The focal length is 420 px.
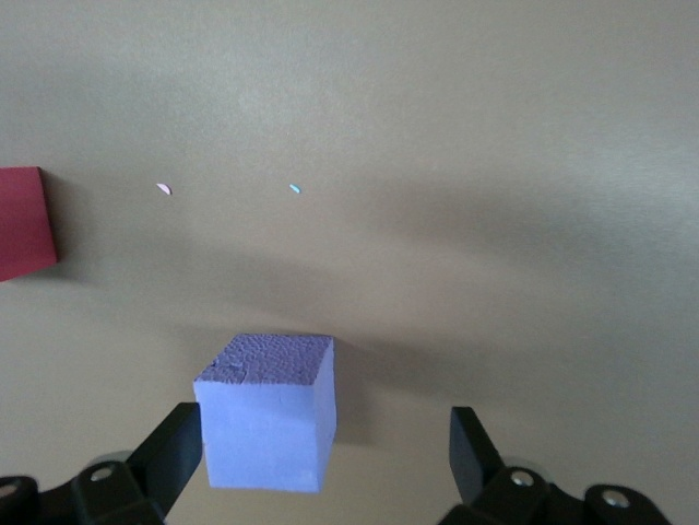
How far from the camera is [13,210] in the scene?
0.756 ft

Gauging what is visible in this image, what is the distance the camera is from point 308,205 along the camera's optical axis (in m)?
0.237

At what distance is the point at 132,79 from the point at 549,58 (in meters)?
0.219

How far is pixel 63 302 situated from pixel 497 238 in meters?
0.270

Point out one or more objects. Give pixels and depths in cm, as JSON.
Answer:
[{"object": "purple block", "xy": [268, 416], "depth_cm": 20.8}]

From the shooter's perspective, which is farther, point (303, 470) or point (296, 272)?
point (296, 272)

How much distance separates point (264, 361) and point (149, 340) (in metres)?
0.094

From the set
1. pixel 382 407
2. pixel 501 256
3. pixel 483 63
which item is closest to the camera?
pixel 483 63

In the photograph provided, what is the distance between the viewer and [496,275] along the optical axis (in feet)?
0.775

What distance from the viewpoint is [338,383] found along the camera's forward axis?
0.264m

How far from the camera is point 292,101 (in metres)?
0.224

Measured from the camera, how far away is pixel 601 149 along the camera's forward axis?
0.703 ft

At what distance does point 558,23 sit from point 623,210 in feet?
0.326

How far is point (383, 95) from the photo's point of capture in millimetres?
219

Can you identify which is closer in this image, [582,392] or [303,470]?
[303,470]

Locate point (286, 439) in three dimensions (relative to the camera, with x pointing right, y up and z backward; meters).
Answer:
(-0.033, -0.086, -0.210)

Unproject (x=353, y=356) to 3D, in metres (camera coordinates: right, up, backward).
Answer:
(0.000, -0.054, -0.258)

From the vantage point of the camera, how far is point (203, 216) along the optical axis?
24.5 cm
